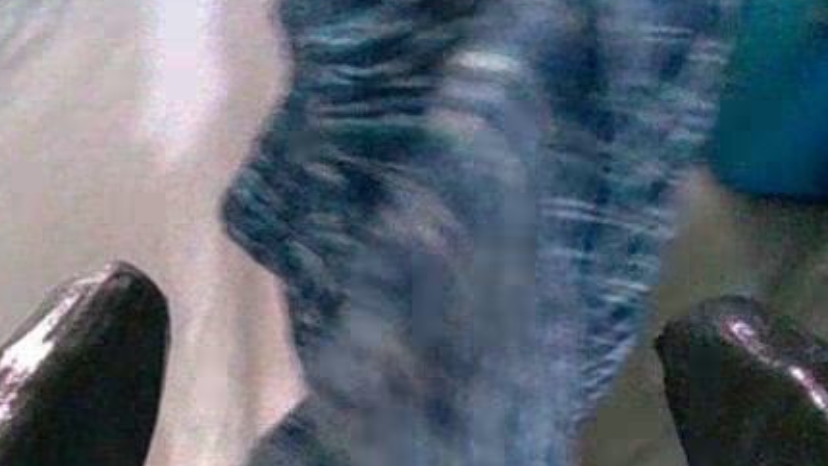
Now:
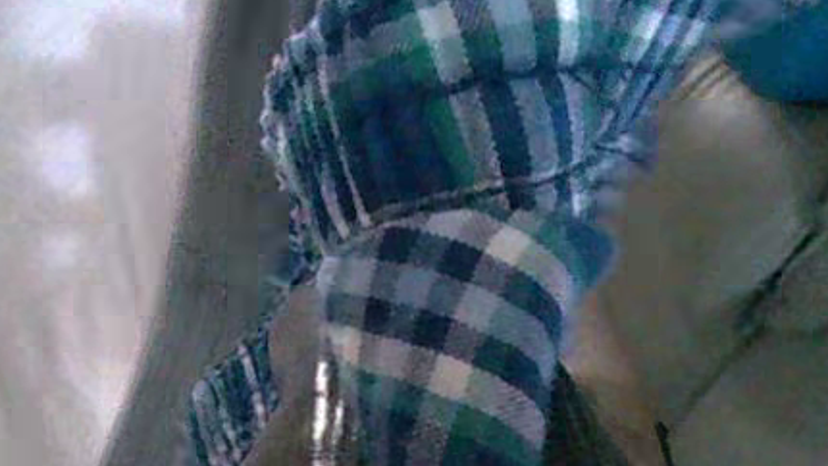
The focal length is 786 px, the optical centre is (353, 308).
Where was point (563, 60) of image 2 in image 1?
moved
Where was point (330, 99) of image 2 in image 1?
moved
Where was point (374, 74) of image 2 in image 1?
moved
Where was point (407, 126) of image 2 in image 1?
moved
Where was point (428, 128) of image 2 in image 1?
moved
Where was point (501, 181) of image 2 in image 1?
moved
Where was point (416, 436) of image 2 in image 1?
moved
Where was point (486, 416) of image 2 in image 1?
moved
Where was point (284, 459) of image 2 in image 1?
on the gripper
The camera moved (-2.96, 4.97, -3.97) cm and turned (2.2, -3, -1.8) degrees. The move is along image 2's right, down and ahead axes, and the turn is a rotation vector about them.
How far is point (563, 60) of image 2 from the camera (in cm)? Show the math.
Same point in image 1: it moved, so can't triangulate
Depth by eye ≈ 7.3 cm
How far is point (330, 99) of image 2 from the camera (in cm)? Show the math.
Same point in image 1: it moved, so can't triangulate
Depth by eye ≈ 7.8 cm
